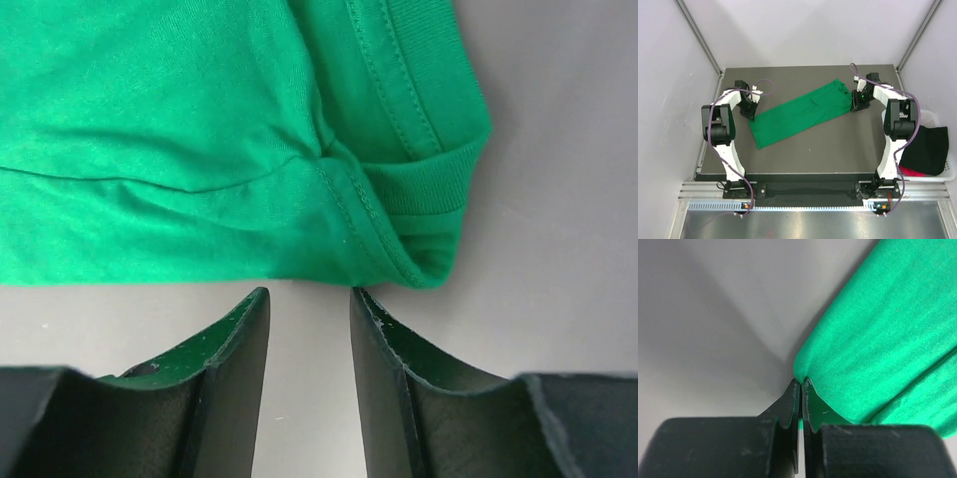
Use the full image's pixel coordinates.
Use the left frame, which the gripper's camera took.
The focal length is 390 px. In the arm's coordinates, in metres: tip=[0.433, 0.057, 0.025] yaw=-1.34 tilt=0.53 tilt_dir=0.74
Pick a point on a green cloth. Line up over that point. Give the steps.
Green cloth: at (199, 149)
Where the gripper would land: (314, 285)
Gap right in the image ≈ -0.044 m
Gap up in the image ≈ 0.052 m
Image right, in the arm's axes = (cos(yaw), sin(yaw)) = (cos(-1.34), sin(-1.34)) = (0.229, -0.973)
Image up, in the arm's axes = (-sin(yaw), cos(yaw)) = (0.973, 0.229)
Move = gap right × image right + gap up × image up = -0.044 × (0.229, -0.973) + 0.052 × (0.973, 0.229) = (0.041, 0.055) m
Goal = tip + move = (0.433, 0.057) + (0.041, 0.055) = (0.474, 0.112) m
Distance to move = √(0.041² + 0.055²) = 0.069 m
Lined up before the move (within 0.02 m)? 0.069 ≥ 0.02, so no
